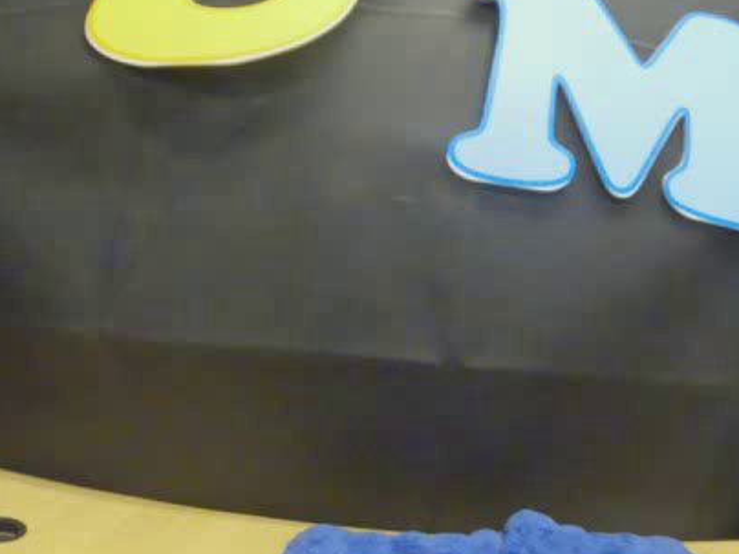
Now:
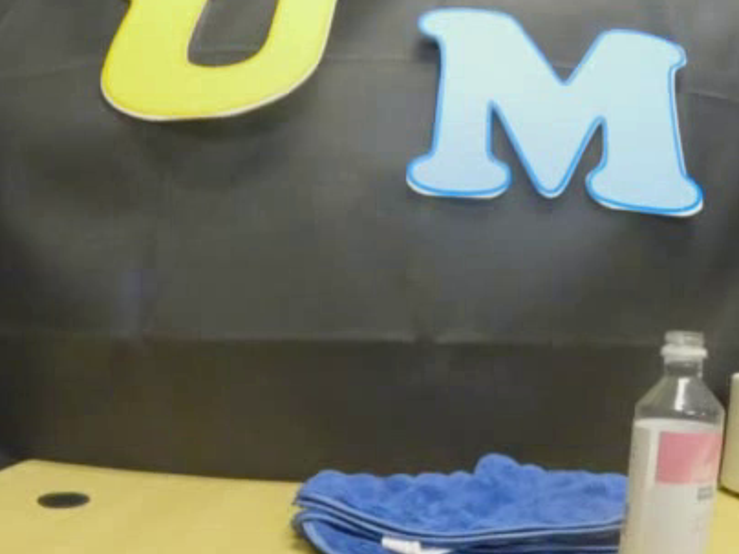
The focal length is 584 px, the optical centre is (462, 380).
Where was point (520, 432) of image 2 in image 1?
[556, 480]
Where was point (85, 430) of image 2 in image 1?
[36, 434]
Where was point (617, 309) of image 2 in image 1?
[681, 341]
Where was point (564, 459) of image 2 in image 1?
[608, 517]
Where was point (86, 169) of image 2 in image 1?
[58, 124]
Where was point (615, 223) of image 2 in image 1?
[689, 237]
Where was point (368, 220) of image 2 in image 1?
[395, 207]
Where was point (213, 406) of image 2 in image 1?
[184, 425]
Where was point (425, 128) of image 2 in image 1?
[474, 101]
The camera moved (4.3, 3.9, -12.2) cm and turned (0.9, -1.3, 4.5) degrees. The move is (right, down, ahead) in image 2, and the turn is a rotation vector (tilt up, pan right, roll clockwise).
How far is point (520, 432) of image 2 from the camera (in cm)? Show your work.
In image 1: (556, 480)
Lens distortion: too large to triangulate
Depth by eye ≈ 67.2 cm
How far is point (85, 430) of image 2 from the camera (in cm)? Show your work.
In image 1: (36, 434)
Lens distortion: too large to triangulate
Depth by eye ≈ 58.9 cm
